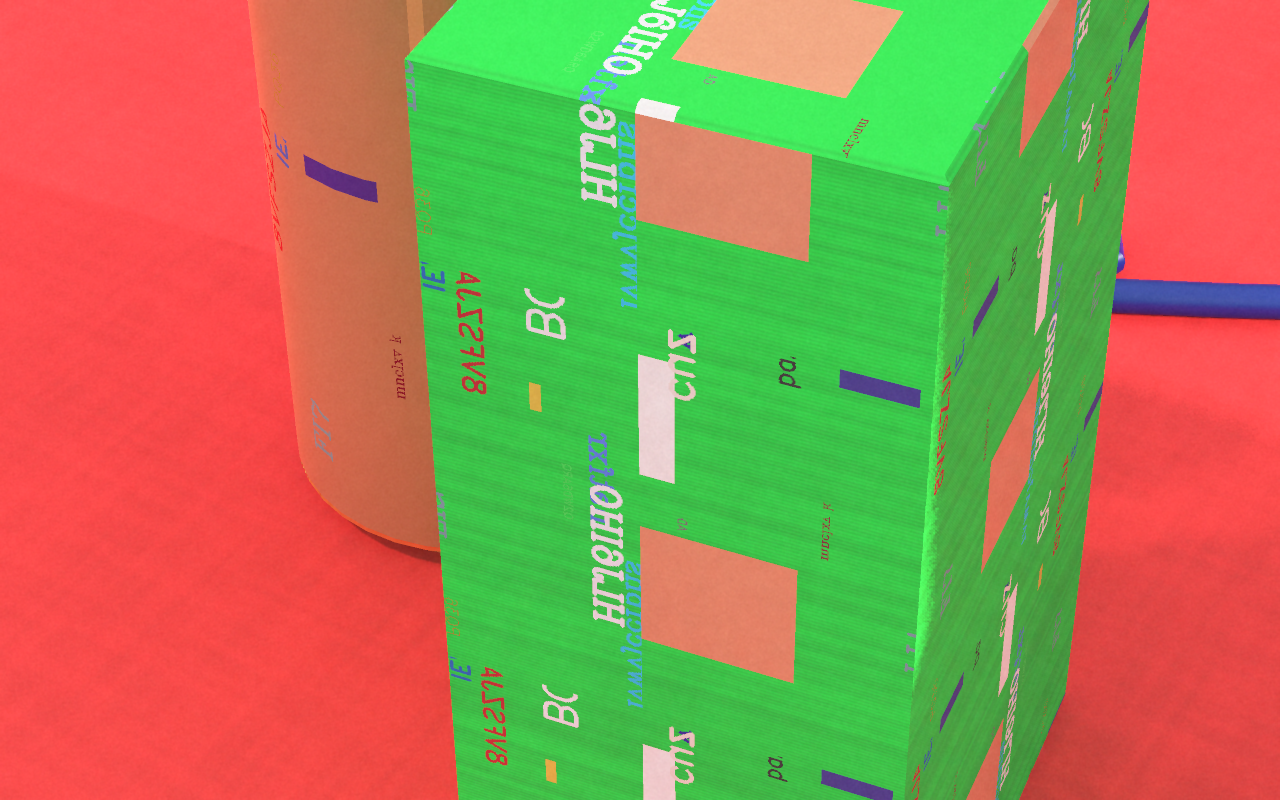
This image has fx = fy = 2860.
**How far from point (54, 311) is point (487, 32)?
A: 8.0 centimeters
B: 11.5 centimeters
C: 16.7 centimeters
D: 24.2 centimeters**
D

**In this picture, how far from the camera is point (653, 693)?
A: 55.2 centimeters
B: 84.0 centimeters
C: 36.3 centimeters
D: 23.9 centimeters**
C

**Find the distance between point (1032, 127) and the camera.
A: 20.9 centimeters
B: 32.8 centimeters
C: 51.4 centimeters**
B

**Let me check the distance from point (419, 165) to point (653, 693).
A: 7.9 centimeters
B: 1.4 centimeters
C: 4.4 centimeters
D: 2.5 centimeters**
A

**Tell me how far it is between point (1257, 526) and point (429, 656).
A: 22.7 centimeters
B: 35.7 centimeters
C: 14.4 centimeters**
C

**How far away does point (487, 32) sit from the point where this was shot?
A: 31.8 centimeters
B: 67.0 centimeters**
A

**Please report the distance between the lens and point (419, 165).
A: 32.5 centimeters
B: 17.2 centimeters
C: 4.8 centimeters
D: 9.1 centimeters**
A

